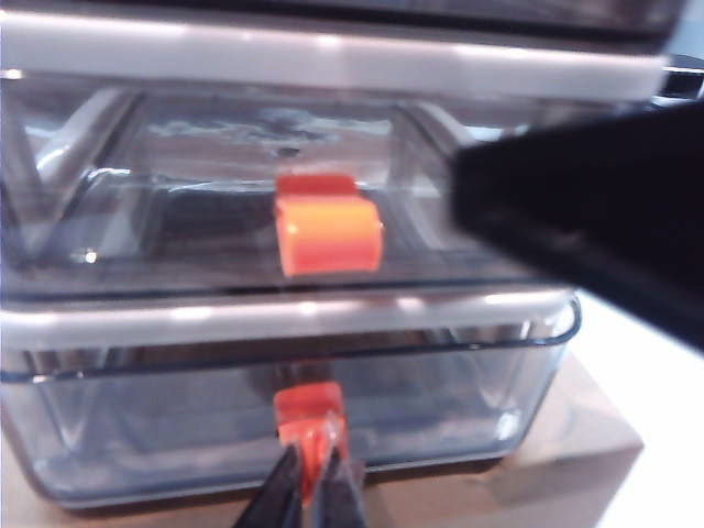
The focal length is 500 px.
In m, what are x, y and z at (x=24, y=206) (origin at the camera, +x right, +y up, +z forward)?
(-0.067, 0.012, 0.099)

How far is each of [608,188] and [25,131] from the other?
0.096 m

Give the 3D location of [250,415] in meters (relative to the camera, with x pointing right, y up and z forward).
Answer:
(-0.028, -0.038, 0.127)

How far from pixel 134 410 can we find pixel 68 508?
0.035 m

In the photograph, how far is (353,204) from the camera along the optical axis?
0.312 feet

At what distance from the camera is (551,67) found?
0.288 feet

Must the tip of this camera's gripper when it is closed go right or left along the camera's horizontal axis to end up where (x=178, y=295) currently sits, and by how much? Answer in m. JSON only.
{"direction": "left", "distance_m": 0.030}

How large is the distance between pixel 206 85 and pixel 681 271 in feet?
0.237

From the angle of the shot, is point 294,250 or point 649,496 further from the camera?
point 649,496

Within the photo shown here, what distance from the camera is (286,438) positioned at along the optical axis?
0.373 feet

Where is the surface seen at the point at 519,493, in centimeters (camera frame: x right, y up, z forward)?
(5.0, -7.2, 15.8)

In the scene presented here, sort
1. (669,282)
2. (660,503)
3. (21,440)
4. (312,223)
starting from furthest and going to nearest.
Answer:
(660,503)
(21,440)
(312,223)
(669,282)

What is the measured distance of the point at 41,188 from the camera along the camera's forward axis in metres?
0.099

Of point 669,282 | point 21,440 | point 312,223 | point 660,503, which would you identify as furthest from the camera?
point 660,503

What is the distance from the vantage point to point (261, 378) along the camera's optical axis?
0.400 ft

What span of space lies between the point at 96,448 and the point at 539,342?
0.377ft

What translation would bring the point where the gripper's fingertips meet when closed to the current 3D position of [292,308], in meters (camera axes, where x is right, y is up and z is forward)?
(-0.006, 0.028, 0.014)

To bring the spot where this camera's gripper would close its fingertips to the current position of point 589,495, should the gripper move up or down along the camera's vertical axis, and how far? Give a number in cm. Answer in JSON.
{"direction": "down", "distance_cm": 3.7}

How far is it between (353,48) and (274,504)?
0.242 ft

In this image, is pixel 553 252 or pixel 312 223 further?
pixel 312 223

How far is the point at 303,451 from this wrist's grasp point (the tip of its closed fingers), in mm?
17

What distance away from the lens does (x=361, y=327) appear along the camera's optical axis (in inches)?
4.52

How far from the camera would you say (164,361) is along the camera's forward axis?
11.5 centimetres

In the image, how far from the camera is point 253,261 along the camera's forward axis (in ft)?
0.356

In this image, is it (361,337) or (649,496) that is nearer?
(361,337)

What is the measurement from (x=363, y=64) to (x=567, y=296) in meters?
0.073

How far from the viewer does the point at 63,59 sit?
75 millimetres
